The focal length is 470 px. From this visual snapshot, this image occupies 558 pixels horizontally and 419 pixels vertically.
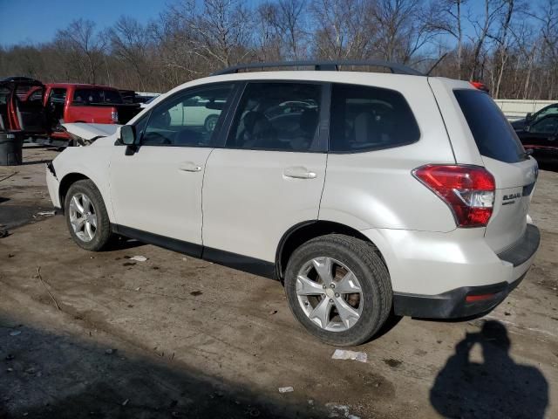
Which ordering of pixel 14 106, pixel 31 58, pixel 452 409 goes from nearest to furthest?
pixel 452 409, pixel 14 106, pixel 31 58

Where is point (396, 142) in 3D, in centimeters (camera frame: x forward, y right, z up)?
(302, 75, 43)

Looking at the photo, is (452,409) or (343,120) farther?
(343,120)

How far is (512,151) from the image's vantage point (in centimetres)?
330

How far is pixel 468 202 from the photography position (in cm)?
278

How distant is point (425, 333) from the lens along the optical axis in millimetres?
3600

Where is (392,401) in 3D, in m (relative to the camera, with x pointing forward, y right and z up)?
(2.78, 0.67, -1.13)

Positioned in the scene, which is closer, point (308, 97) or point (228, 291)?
point (308, 97)

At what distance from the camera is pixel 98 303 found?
3.92 metres

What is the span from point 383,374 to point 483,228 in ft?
3.70

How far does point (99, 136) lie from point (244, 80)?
2.05 metres

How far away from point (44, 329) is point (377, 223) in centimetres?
252

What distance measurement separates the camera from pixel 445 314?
2.95 m

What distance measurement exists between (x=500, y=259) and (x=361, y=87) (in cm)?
145

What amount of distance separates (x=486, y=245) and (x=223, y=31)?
2051cm

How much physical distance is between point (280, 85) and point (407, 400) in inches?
94.2

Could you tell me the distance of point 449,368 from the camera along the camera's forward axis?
313 centimetres

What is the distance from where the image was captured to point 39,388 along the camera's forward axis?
2.78 metres

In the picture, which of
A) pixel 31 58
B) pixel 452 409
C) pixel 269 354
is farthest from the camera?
pixel 31 58

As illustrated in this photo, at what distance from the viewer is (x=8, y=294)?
403 cm

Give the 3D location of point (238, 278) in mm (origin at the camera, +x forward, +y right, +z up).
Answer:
(4574, -396, -668)

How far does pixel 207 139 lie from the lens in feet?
12.9

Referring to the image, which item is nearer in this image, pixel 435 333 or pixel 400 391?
pixel 400 391
